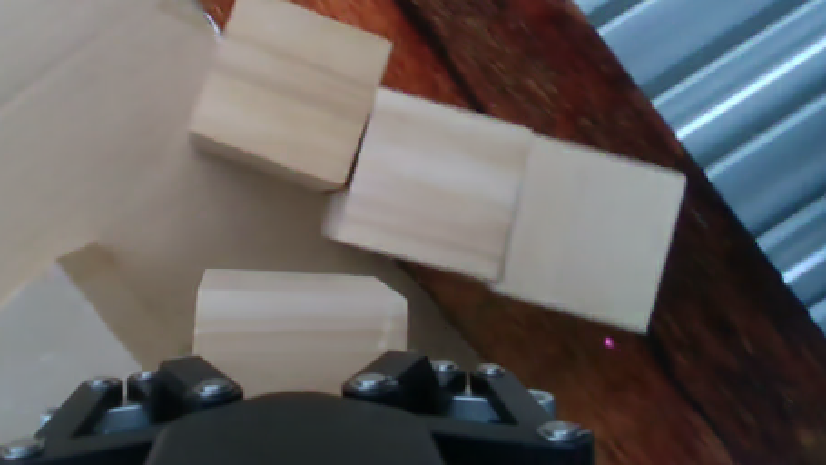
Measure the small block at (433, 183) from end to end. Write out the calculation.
Actual size ≈ 5.9 cm
Edges: (359, 165), (515, 205)
Size in pixels = √((515 − 359)² + (205 − 165)²) = 161 px
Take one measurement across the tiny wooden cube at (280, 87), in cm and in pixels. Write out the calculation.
Actual size ≈ 5.8 cm
Edges: (214, 64), (365, 118)
Size in pixels = √((365 − 214)² + (118 − 64)²) = 160 px
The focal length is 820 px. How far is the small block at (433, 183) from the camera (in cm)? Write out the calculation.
Distance = focal length × actual size ÷ size in pixels = 820 × 5.9 ÷ 161 = 30.0 cm
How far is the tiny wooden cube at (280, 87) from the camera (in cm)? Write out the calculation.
Distance = focal length × actual size ÷ size in pixels = 820 × 5.8 ÷ 160 = 29.7 cm
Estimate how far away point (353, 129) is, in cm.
29.7
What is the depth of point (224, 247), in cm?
35.1
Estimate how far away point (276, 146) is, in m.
0.294
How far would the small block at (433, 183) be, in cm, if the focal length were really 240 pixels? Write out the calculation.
Distance = focal length × actual size ÷ size in pixels = 240 × 5.9 ÷ 161 = 8.8 cm
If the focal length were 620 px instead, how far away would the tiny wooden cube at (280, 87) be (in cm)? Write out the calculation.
Distance = focal length × actual size ÷ size in pixels = 620 × 5.8 ÷ 160 = 22.5 cm
